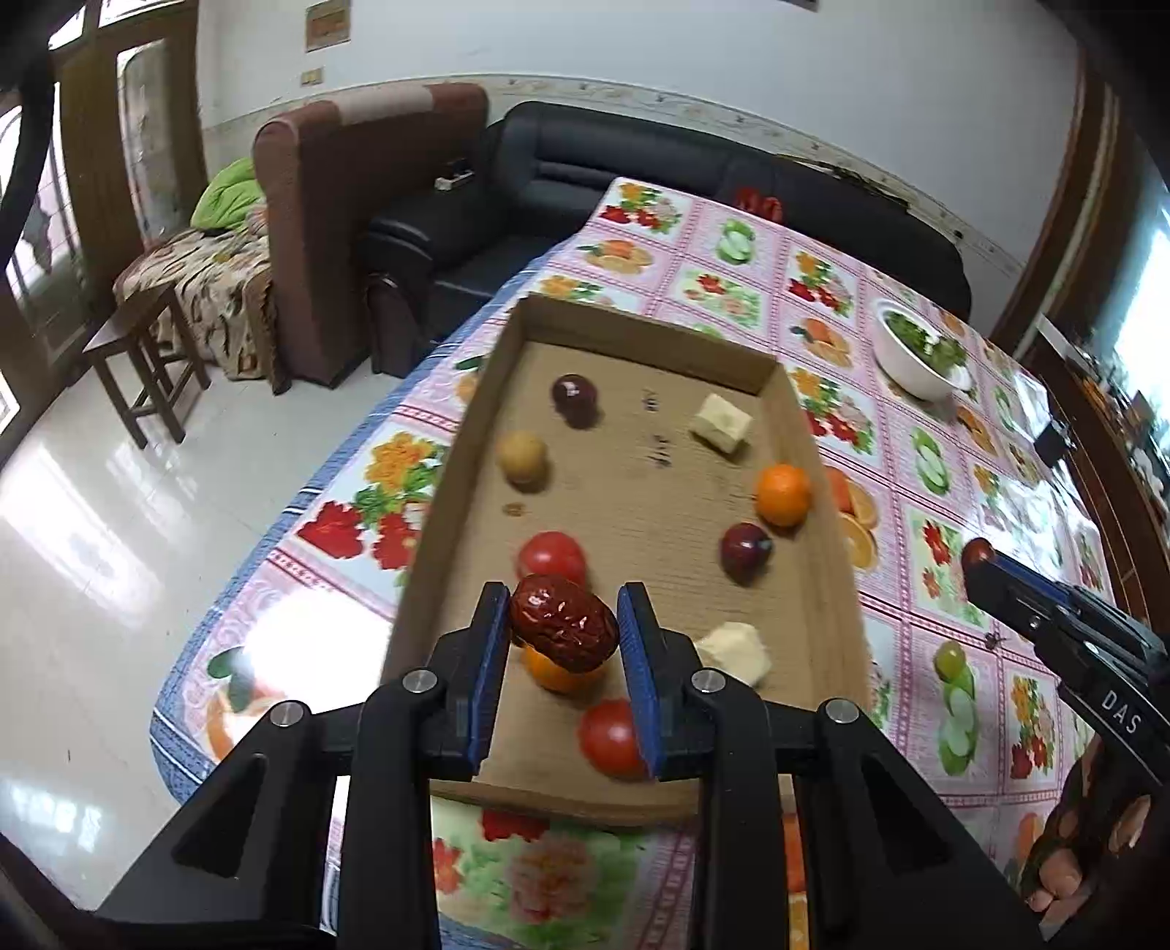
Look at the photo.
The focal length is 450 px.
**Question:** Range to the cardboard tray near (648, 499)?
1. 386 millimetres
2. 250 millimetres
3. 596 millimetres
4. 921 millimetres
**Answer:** 2

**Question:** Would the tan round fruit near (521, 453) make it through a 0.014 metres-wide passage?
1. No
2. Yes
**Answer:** 1

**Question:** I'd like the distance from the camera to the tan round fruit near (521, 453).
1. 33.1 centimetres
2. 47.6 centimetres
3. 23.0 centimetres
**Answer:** 3

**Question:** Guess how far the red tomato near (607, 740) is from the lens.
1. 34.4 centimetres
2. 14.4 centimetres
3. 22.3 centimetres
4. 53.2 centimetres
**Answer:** 2

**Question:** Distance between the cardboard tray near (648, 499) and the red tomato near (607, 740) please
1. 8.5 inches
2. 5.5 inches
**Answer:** 2

